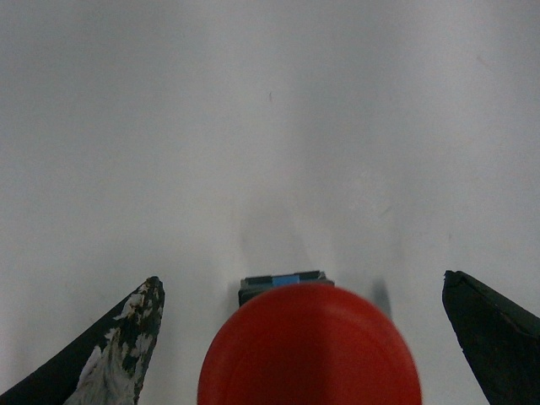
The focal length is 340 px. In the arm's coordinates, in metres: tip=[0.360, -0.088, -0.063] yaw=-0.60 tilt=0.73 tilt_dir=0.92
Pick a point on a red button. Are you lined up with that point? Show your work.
Red button: pixel (309, 348)
Spot straight below the gripper: (306, 285)
Gap right in the picture ~ -0.004 m
Gap up in the picture ~ -0.012 m
Picture right, in the arm's axes = (cos(yaw), sin(yaw)) = (cos(-0.60), sin(-0.60)) = (0.825, -0.565)
Picture up, in the arm's axes = (-sin(yaw), cos(yaw)) = (0.565, 0.825)
Move = gap right * picture right + gap up * picture up = -0.004 * (0.825, -0.565) + (-0.012) * (0.565, 0.825) = (-0.010, -0.008) m
Target = tip + move = (0.360, -0.088) + (-0.010, -0.008) = (0.350, -0.096) m
Length of the move = sqrt((-0.010)**2 + (-0.008)**2) = 0.013 m
Lined up (within 0.02 m)? 0.013 < 0.02, so yes
